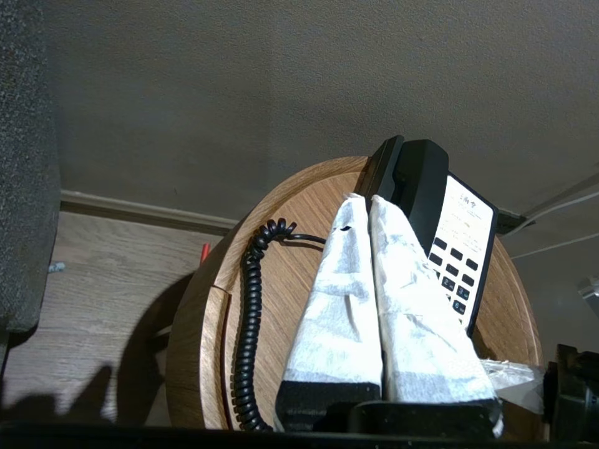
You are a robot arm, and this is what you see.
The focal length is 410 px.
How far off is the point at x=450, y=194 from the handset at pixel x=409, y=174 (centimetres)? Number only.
6.9
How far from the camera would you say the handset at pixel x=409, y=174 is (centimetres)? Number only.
36.2
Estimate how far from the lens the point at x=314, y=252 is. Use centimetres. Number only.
38.1
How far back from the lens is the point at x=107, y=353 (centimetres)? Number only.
82.7
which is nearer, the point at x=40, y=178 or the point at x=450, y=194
point at x=450, y=194
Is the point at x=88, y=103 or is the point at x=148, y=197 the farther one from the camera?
point at x=148, y=197
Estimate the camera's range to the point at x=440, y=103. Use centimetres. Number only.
50.1
